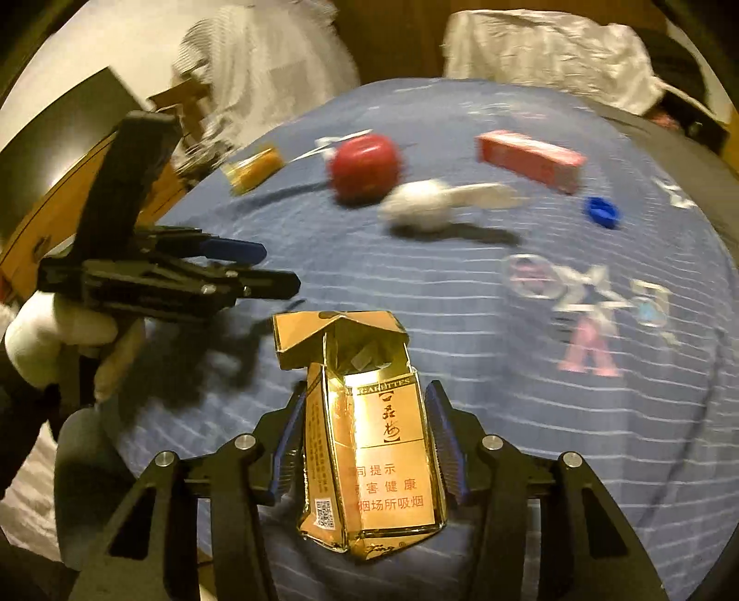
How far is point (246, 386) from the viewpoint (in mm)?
156

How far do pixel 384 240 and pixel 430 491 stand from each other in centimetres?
17.5

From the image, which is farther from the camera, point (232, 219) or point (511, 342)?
point (232, 219)

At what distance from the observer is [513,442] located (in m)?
0.11

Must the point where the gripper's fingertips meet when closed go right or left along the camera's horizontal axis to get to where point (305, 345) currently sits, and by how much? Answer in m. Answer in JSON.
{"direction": "left", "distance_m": 0.029}

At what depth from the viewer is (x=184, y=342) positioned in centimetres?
19.0

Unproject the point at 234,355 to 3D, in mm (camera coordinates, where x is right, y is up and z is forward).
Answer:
(-88, -26, 172)

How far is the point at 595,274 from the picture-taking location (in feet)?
0.52

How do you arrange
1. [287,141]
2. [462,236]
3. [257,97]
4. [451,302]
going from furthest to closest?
[257,97]
[287,141]
[462,236]
[451,302]

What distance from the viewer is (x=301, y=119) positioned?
2.043 ft

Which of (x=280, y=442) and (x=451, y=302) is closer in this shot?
(x=280, y=442)

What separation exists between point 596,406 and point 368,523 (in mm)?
123

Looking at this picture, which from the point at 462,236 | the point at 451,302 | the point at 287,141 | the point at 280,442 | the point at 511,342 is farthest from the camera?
the point at 287,141

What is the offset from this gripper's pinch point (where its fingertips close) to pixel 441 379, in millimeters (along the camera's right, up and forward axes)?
(35, 5, 6)

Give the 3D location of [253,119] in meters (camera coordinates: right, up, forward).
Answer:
(-0.560, 0.953, 1.053)

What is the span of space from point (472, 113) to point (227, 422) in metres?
0.63

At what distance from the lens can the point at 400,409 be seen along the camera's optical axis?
107 mm

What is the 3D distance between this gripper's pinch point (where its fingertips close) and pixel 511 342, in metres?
0.08

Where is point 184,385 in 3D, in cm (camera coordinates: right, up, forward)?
(-13.0, -4.9, 16.6)

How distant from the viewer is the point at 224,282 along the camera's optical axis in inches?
5.35

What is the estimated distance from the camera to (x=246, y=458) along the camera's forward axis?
6.9cm

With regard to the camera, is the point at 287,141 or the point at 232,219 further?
the point at 287,141

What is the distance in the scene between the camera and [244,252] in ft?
0.70

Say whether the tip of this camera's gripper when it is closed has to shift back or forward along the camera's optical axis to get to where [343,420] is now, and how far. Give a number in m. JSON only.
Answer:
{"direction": "back", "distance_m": 0.025}

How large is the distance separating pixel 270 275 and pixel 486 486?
150 millimetres

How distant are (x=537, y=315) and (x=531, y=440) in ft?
0.25

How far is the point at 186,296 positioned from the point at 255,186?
1.053ft
